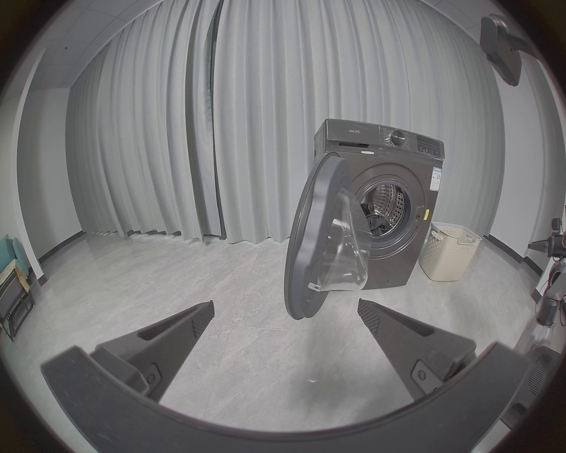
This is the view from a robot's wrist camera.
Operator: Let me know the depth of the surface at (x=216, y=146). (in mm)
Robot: roughly 1014 millimeters
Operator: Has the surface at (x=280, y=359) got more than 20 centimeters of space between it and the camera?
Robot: yep
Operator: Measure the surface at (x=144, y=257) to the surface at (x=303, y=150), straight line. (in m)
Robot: roughly 1.676 meters
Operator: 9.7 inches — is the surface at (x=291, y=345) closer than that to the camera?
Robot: nope
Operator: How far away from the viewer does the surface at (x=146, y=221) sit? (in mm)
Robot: roughly 1409 millimeters
